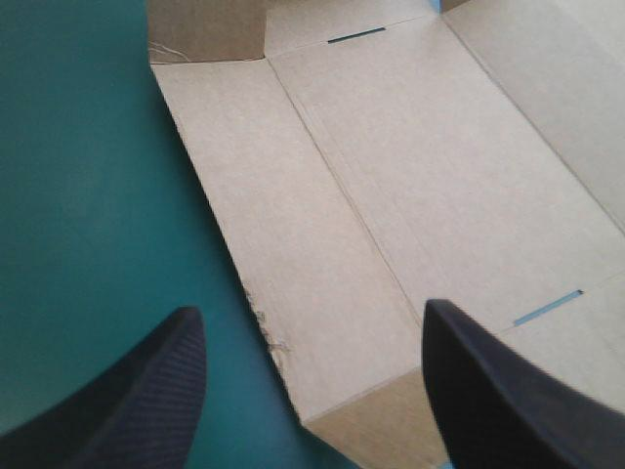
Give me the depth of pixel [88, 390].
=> around 8.2 centimeters
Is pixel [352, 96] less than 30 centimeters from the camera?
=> no
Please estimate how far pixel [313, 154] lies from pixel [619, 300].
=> around 23.2 centimeters
